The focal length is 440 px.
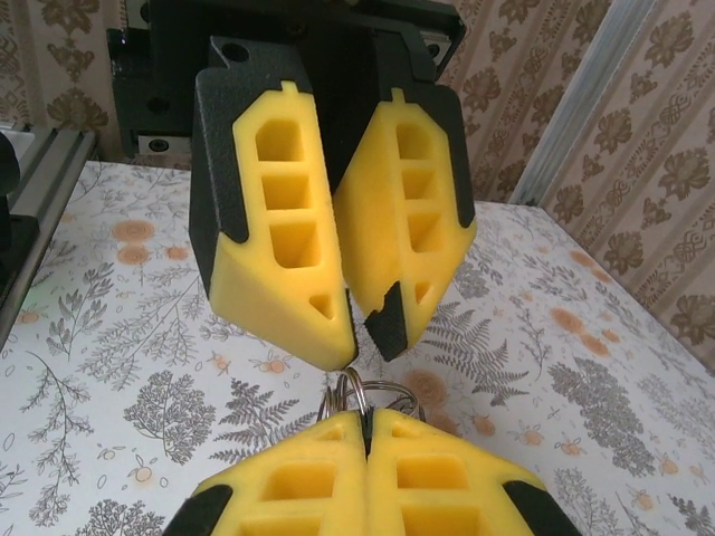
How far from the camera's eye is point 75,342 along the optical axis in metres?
0.328

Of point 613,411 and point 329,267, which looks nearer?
point 329,267

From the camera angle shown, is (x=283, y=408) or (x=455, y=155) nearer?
(x=455, y=155)

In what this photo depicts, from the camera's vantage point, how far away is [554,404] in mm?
406

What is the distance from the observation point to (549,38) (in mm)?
666

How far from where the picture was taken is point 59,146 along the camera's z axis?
0.533m

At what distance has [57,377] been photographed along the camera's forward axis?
303 millimetres

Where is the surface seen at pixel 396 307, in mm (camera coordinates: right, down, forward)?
(9, 10, 107)

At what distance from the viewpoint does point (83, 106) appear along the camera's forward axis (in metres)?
0.558

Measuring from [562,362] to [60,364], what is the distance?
17.83 inches

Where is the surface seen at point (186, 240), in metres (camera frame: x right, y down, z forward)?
(-0.183, -0.028, 0.454)

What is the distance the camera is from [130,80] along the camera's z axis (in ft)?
0.362

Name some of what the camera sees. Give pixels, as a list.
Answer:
- keyring (358, 391)

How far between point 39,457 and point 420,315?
0.280m

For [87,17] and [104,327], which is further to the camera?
[87,17]

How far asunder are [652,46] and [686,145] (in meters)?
0.167

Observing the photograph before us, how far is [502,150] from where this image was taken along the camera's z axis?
77.6cm

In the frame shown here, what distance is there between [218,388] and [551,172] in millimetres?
709
